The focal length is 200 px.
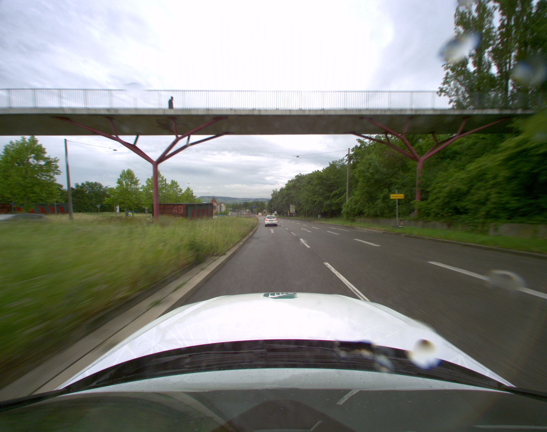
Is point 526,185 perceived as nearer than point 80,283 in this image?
No

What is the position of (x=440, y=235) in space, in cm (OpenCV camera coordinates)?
(841, 105, 1058)

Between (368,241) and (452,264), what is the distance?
518 centimetres

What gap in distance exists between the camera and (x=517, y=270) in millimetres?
5264

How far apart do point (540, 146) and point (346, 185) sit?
1245 inches

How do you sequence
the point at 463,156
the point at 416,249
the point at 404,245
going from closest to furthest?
1. the point at 416,249
2. the point at 404,245
3. the point at 463,156

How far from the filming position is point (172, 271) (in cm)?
450

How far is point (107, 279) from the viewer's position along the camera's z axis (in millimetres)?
3086

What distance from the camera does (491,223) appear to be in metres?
9.94

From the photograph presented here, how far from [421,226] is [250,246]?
10.6 m

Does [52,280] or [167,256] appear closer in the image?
[52,280]

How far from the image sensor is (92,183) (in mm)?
73799

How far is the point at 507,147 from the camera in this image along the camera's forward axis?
26.7 feet

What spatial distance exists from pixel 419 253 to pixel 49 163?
138ft

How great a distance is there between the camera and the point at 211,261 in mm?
6245

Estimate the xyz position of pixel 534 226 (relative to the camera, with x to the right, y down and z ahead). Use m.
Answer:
(10.40, 0.48, 8.26)

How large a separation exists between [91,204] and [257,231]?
7824 centimetres

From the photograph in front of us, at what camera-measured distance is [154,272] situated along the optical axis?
381cm

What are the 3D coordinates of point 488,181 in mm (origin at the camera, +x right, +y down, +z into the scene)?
(10737, -1669, 10397)

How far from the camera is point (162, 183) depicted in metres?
60.9

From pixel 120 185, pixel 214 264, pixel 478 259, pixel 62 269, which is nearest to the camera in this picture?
pixel 62 269

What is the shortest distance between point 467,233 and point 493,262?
5.83m

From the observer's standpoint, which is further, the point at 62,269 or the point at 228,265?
the point at 228,265
